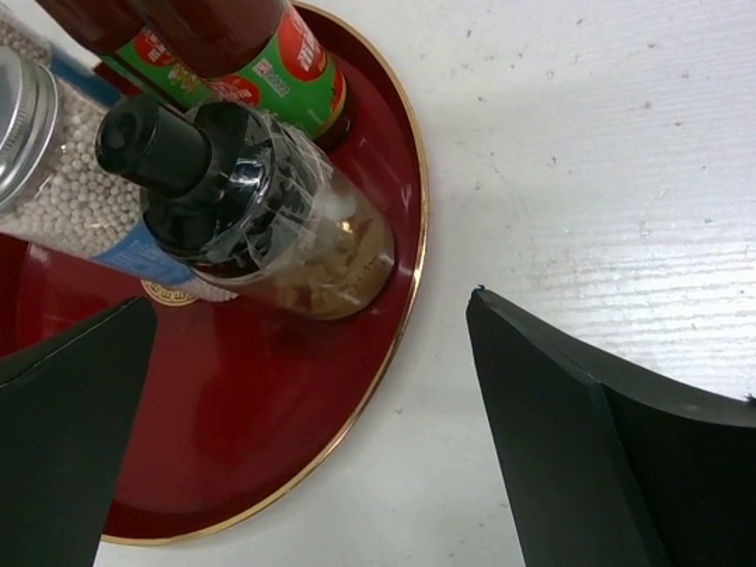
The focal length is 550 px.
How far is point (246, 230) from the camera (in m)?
0.17
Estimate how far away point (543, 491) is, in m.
0.10
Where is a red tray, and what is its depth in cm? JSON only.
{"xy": [255, 390], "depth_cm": 27.1}
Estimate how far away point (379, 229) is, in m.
0.25
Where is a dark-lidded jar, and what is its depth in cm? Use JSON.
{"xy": [246, 201], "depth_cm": 16.9}
